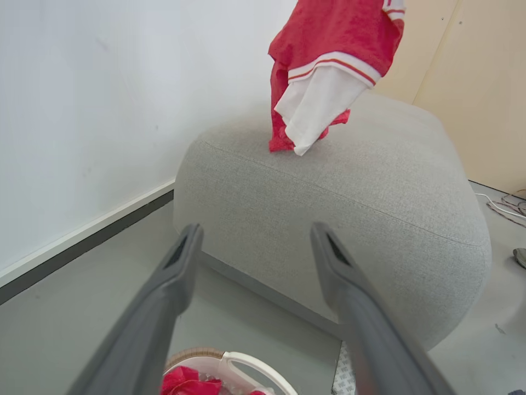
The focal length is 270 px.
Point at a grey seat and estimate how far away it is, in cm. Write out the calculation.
Pixel: (338, 181)
Edges: (209, 130), (485, 282)
Apparent size = sqrt((485 - 209)^2 + (282 - 130)^2) = 315 px
Physical size ≈ 50.5 cm
Distance = focal length * physical size / apparent size = 270 * 50.5 / 315 = 43.3 cm
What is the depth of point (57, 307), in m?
0.51
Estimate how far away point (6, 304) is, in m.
0.49
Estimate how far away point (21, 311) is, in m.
0.49
